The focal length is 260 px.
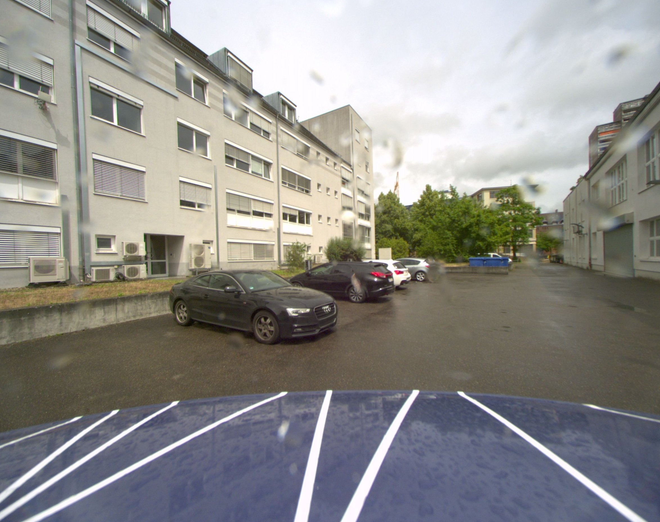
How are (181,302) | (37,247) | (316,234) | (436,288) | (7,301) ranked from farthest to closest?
(316,234)
(436,288)
(37,247)
(7,301)
(181,302)

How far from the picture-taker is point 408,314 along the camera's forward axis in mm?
7724

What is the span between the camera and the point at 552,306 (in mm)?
8210

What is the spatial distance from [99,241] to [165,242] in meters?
3.63

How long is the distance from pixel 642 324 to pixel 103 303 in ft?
42.2

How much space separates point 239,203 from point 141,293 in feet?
31.9

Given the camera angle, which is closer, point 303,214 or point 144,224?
point 144,224

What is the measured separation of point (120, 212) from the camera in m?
11.1

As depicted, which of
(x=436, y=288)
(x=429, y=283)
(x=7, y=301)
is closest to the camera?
(x=7, y=301)

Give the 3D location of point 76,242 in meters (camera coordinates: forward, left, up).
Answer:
(9.84, 9.69, 0.71)

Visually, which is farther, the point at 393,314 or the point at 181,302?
the point at 393,314

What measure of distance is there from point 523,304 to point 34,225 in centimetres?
1693

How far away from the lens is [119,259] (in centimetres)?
1100

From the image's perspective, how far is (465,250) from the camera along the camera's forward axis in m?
27.3

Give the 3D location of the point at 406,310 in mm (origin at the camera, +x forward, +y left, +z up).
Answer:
(8255, -2488, -1582)

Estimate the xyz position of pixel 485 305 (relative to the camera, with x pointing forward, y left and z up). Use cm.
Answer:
(855, -522, -147)

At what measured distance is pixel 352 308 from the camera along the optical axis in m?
8.78

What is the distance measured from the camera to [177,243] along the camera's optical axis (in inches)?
541

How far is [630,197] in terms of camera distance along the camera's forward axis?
1492 cm

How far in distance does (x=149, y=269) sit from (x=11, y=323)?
359 inches

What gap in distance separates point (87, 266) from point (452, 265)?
25812 millimetres

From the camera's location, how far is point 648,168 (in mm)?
13736
